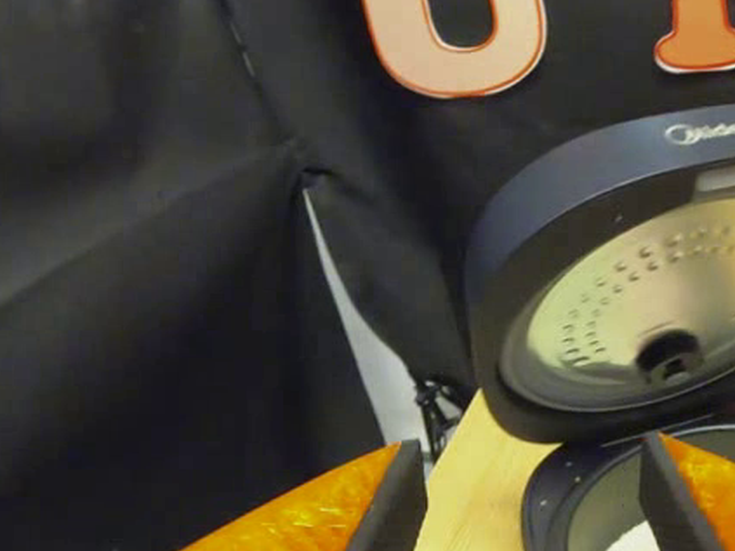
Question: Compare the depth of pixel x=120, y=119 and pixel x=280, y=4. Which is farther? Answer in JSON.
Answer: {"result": "pixel x=280, y=4"}

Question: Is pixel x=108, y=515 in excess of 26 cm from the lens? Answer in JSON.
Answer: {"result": true}

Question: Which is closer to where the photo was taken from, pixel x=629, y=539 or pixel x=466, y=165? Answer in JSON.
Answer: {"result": "pixel x=629, y=539"}

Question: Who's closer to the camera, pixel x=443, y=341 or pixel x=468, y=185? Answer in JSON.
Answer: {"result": "pixel x=468, y=185"}

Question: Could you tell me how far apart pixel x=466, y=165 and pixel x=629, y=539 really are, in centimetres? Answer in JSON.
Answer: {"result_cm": 68.1}

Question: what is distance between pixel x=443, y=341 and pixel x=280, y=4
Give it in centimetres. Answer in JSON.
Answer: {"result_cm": 87.5}

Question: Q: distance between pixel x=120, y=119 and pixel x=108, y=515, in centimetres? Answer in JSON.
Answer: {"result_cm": 62.2}

